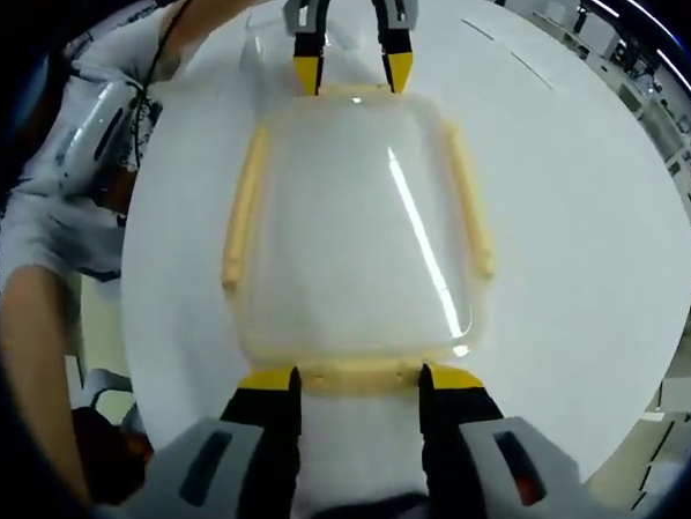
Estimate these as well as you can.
**closer one? the point at [476, 202] / the point at [261, 385]**
the point at [261, 385]

**Depth ordering question: the point at [327, 175] in front of the point at [388, 338] relative to the camera? (Y/N)**
N

**At what distance from the camera does the point at [257, 335] appear in m?**
0.134m

**How far back from the lens is the point at [282, 256] in m?**
0.148m

**Estimate how far from the lens the point at [339, 253] is. (in m)**
0.145m

**Distance, the point at [327, 175] to the point at [339, 253] in m?**
0.059m

